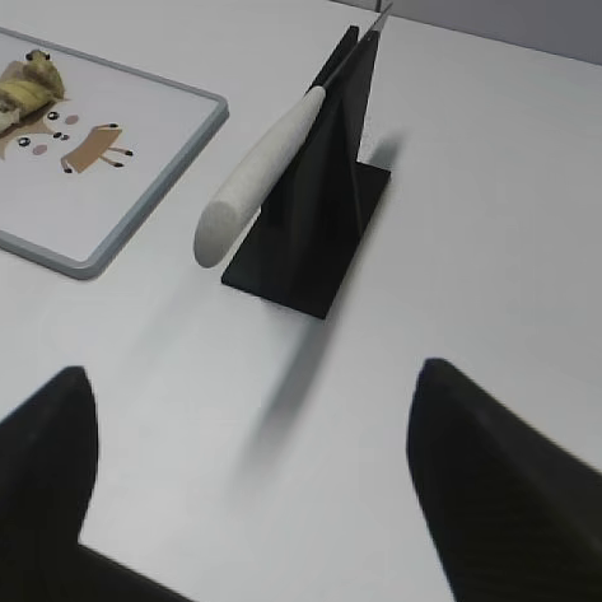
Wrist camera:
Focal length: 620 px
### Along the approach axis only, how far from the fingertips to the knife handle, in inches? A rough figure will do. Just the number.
7

